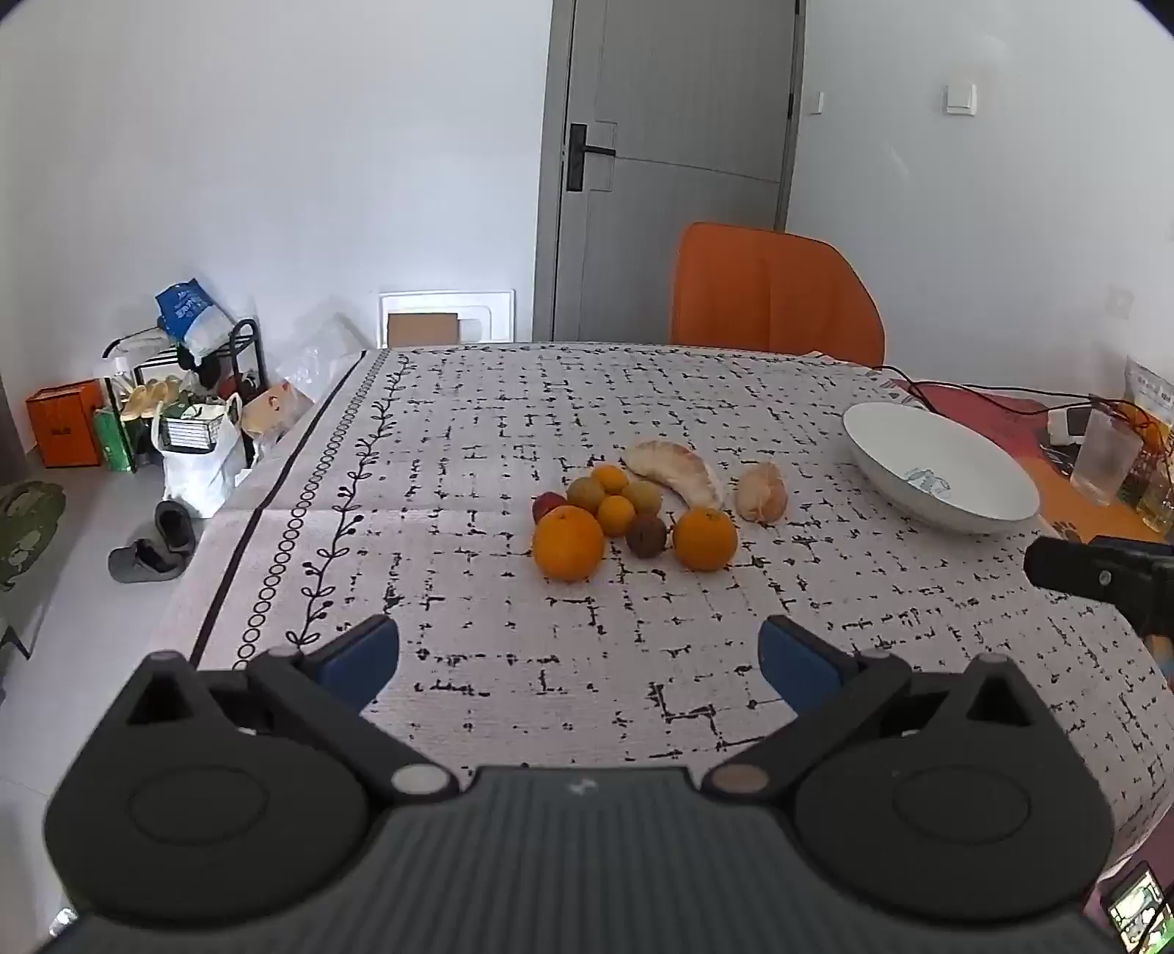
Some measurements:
The white bowl at [931, 465] appears at a camera distance of 46 cm.
Checking the patterned cloth at [393, 501] against the big orange at [569, 538], the one with less depth is the big orange.
A grasp on the big orange at [569, 538] requires a jaw opening of about 4 cm.
